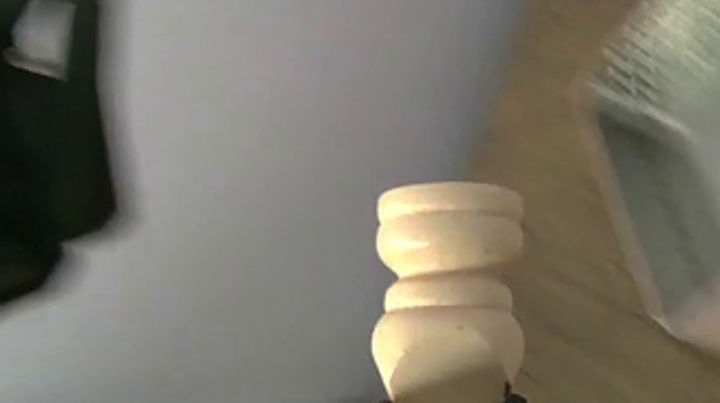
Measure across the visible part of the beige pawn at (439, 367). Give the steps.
True size ≈ 1.5 cm
Edges: (379, 367), (517, 367)
Size in the image = 517 - 379 = 138 px
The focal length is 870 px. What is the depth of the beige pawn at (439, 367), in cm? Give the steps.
Depth = focal length · true size / size in the image = 870 · 1.5 / 138 = 9.5 cm
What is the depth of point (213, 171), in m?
0.704
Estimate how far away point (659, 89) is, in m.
0.508
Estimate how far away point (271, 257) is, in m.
0.732
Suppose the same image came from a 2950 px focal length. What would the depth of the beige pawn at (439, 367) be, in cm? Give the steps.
Depth = focal length · true size / size in the image = 2950 · 1.5 / 138 = 32.1 cm
